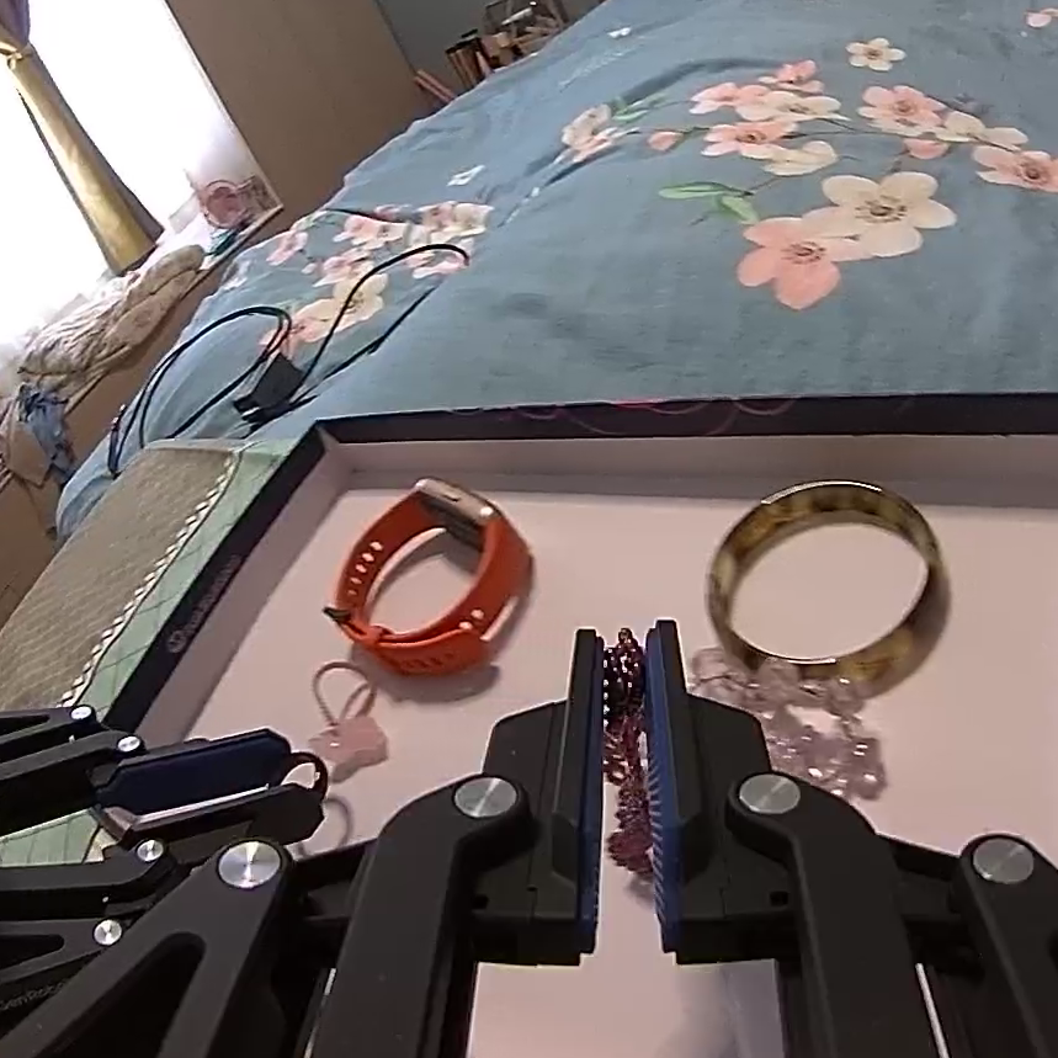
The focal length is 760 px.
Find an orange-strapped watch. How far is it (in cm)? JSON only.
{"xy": [452, 644], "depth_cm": 20.9}
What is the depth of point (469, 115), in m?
1.15
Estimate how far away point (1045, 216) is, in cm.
39.2
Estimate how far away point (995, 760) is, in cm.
14.2
